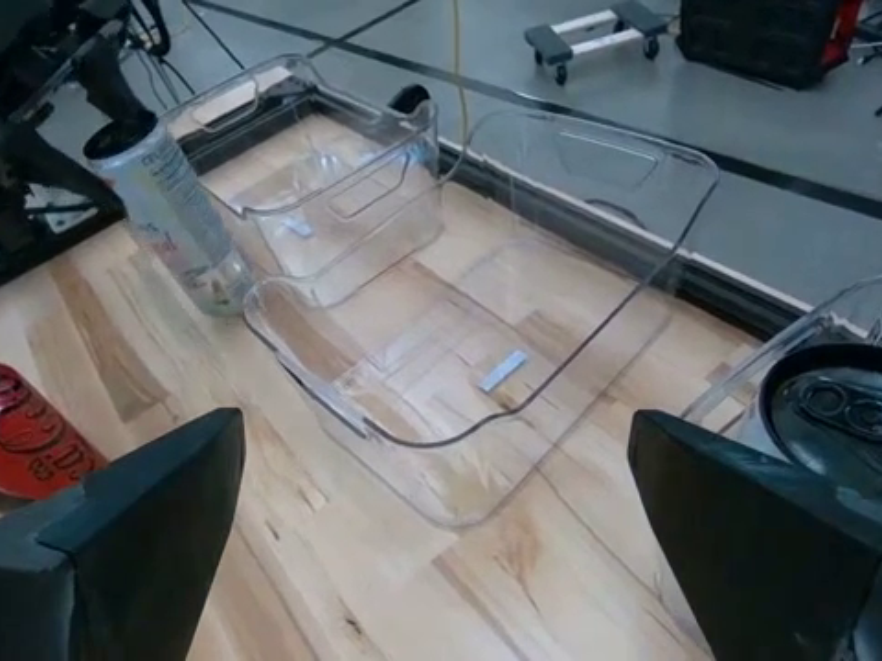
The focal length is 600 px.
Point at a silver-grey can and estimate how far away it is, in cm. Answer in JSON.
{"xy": [135, 153], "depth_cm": 39.2}
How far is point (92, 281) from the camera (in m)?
0.591
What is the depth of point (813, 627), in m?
0.067
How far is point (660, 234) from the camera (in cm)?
40.9
